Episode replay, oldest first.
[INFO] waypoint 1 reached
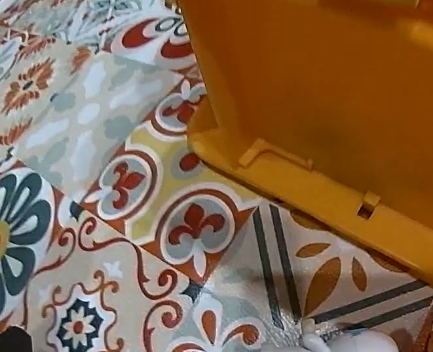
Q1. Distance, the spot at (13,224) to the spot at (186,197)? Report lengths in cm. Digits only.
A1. 11.6

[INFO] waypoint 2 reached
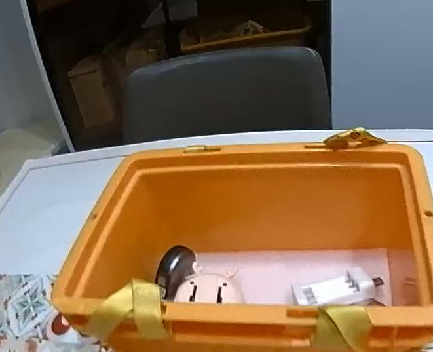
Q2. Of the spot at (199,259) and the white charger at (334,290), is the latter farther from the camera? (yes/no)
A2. no

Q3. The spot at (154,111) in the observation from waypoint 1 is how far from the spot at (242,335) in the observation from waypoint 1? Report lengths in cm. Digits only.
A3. 14.1

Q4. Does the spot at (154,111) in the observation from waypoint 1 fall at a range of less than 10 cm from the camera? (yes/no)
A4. no

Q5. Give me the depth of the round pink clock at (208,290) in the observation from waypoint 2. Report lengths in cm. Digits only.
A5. 37.9

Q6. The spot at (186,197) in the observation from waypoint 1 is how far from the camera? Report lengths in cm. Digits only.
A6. 20.2

